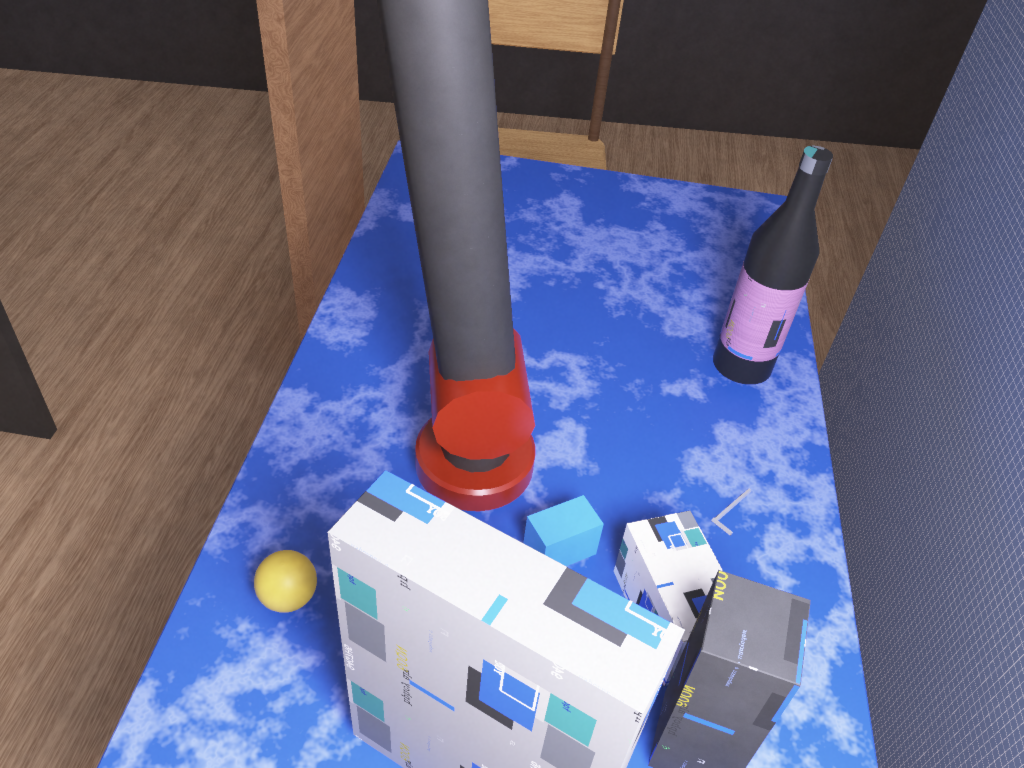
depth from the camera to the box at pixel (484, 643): 513 millimeters
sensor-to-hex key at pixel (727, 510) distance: 936 millimeters
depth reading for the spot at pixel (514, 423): 836 millimeters
